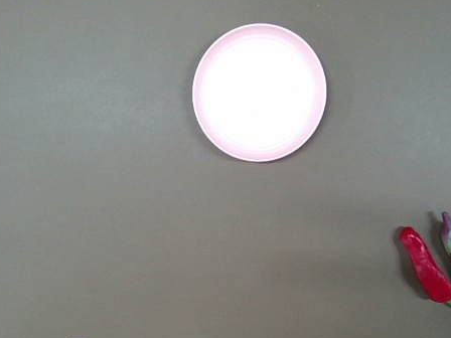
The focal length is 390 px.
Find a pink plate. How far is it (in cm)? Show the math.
Location: (259, 92)
Edge pixels: (210, 141), (307, 44)
Size in pixels = √((307 − 210)² + (141 − 44)²) = 137 px
Actual size ≈ 19.9 cm
Depth = focal length × actual size / size in pixels = 390 × 19.9 / 137 = 56.6 cm
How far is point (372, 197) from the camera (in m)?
0.623
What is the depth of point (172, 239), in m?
0.647
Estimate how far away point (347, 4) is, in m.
0.574
